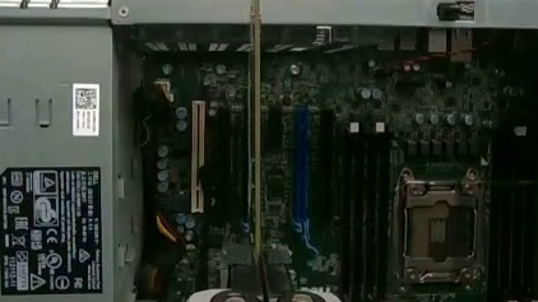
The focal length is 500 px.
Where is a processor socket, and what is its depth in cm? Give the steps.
Location: (441, 223)
Edges: (441, 181), (441, 283)
Size in the image = 283 - 181 = 102 px
Actual size ≈ 8.4 cm
Depth = focal length * actual size / size in the image = 500 * 8.4 / 102 = 41.2 cm
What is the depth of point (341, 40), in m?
0.296
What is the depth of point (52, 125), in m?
0.247
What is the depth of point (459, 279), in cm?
40.7
